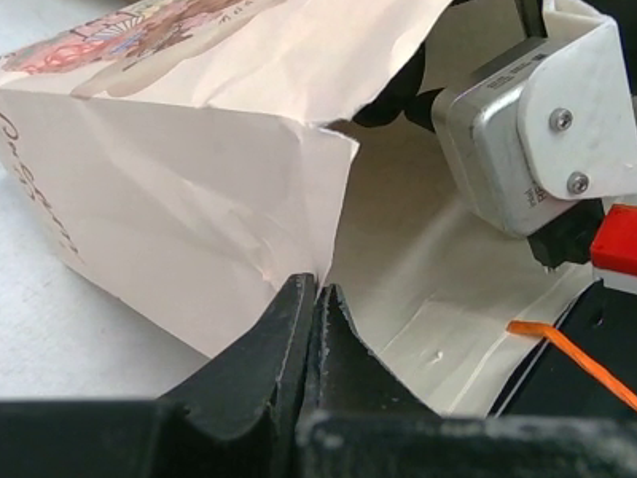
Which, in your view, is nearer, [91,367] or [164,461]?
[164,461]

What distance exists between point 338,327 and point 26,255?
300mm

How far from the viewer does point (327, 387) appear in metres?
0.084

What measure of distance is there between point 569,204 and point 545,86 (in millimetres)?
34

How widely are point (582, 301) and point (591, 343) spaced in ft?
0.104

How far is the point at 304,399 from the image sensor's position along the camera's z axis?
8.2cm

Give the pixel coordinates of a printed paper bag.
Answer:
(196,136)

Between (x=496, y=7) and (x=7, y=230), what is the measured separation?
0.290 m

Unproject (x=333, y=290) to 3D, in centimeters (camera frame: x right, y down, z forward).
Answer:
(0.3, 1.1, 13.5)

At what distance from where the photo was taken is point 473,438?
0.107ft

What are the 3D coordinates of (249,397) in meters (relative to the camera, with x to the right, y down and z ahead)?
(-0.009, 0.020, 0.081)

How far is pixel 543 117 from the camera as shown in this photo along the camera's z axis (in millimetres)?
154

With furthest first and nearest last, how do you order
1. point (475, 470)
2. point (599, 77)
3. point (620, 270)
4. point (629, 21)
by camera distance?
point (629, 21)
point (620, 270)
point (599, 77)
point (475, 470)

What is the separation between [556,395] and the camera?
0.411 meters

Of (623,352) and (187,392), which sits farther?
(623,352)

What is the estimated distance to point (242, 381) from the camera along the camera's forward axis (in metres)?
0.087

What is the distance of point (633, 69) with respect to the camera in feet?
0.699

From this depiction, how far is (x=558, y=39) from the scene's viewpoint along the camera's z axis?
0.588ft
